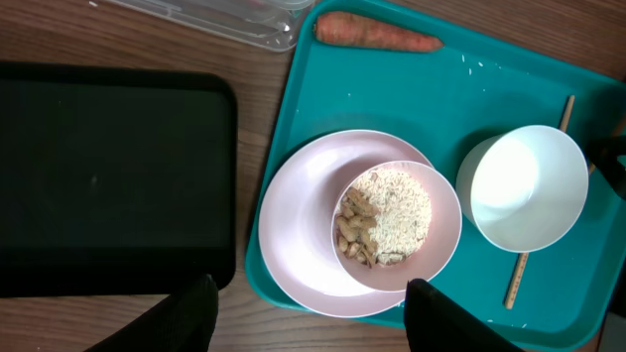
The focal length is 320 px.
### how far is the surface at (102, 66) from the surface at (386, 270) in real life
(Unit: cm) Number only.
30.4

### how far is the surface at (456, 264) from the surface at (483, 292) in real life
(Unit: cm) Number only.
5.0

### how far is the surface at (290, 62) from the surface at (480, 86) in real life
(Unit: cm) Number only.
19.2

### Can you see whether the surface at (102, 66) or the surface at (564, 25) is farther from the camera?
surface at (564, 25)

### Estimate how far from the lens the surface at (386, 270) is. (Unit: cm) Number only.
30.9

### Range to the surface at (480, 86), in cm? Number only.
32.4

### Where along the depth axis is the surface at (456, 264), counting from the camera, in cm? Number only.
35.0

### Which one is less deep in the scene, the surface at (290, 62) or the surface at (483, 292)?
surface at (290, 62)

